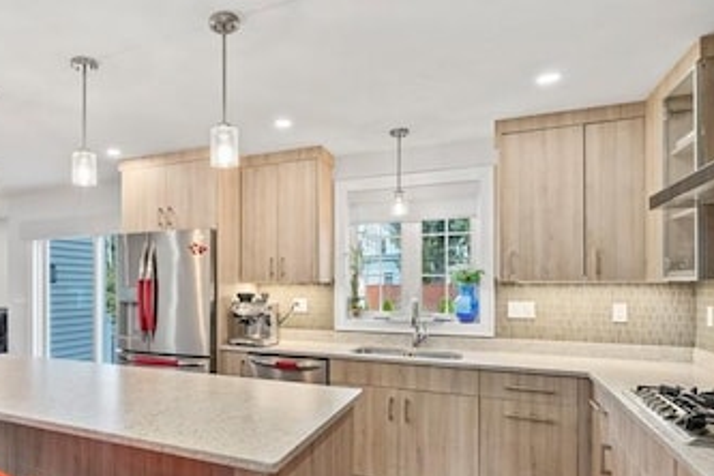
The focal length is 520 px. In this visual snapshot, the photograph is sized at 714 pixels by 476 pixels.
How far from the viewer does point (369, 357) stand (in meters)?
3.52

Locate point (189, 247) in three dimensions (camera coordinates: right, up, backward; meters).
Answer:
(-1.37, -0.08, -3.96)

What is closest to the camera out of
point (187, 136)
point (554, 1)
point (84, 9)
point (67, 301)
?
point (84, 9)

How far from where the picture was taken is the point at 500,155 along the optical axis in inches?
151

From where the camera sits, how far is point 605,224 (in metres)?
3.58

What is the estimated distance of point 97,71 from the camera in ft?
8.43

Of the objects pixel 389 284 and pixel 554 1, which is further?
pixel 389 284

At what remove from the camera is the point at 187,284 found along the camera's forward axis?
12.8 feet

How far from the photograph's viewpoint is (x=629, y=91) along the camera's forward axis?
3418 mm

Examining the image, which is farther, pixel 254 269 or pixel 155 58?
pixel 254 269

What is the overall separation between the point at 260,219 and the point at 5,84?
2.13 metres

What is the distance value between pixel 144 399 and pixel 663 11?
8.63 ft

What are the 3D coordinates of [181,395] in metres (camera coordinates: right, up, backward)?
(-0.74, -0.66, -1.99)

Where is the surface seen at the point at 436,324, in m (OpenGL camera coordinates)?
(0.54, -0.68, -4.11)

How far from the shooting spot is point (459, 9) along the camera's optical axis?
235 cm

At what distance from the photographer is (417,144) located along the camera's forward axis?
168 inches

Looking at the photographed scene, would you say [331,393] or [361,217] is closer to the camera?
[331,393]

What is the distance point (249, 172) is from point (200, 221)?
61cm

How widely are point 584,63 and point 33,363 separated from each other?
3321 mm

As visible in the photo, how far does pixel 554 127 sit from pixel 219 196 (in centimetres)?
237

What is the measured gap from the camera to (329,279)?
14.0 feet

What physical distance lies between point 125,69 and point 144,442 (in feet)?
6.55

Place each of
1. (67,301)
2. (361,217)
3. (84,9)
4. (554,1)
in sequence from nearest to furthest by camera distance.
(84,9) < (554,1) < (361,217) < (67,301)
